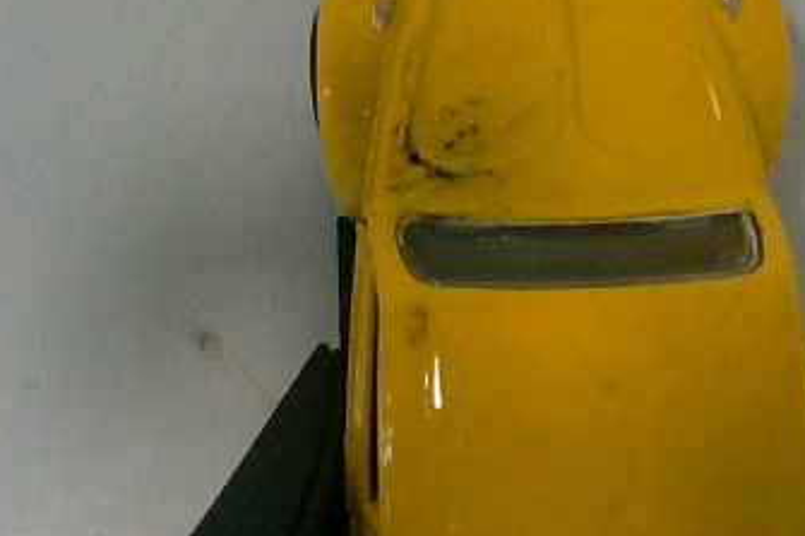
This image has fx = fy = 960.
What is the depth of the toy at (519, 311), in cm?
8.3
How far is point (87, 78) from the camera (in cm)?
11.4
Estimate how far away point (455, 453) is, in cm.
7.4
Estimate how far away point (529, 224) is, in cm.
8.4
